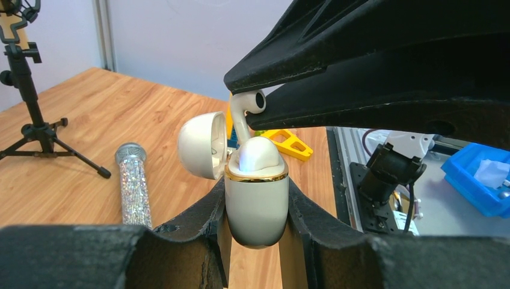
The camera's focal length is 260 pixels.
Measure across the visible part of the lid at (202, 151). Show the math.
Actual size ≈ 2.2 cm
Edge pixels: (201, 115), (203, 177)
Size in pixels = √((203 - 201)² + (177 - 115)²) = 62 px
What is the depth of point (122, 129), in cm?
56.4
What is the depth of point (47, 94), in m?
0.60
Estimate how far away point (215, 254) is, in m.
0.07
